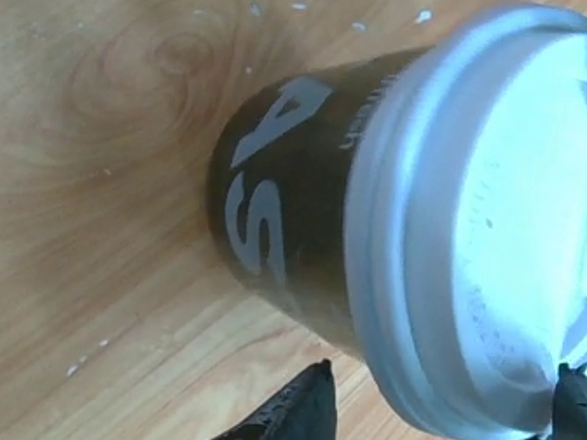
front-most of point (400, 240), point (191, 14): point (400, 240)
measured distance point (84, 177) to point (255, 215): 1.7 in
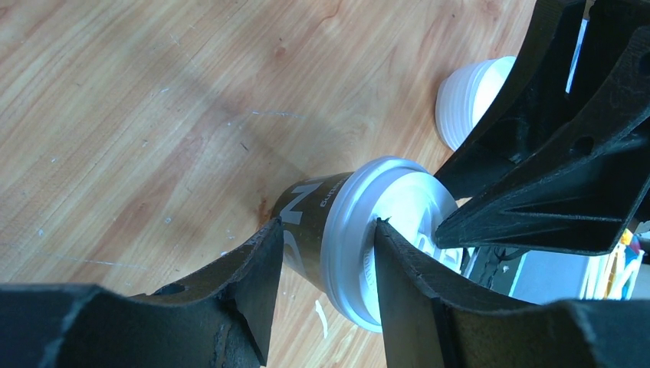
front-most of point (194, 26), point (263, 276): point (263, 276)
measured distance point (54, 242) to point (472, 113): 12.1 in
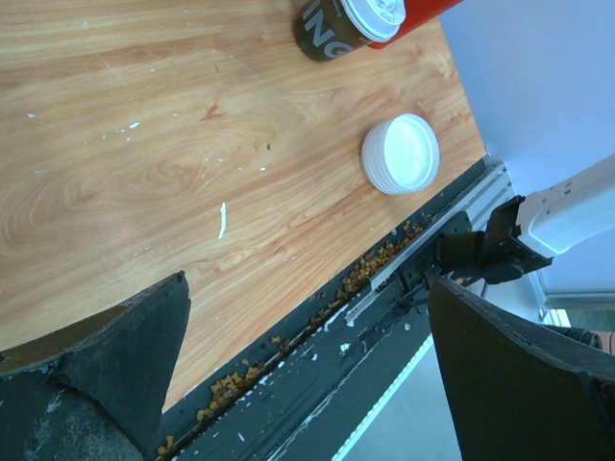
front-most of point (66, 99), point (524, 307): point (66, 99)
measured distance point (524, 307) to point (489, 71): 17.2 in
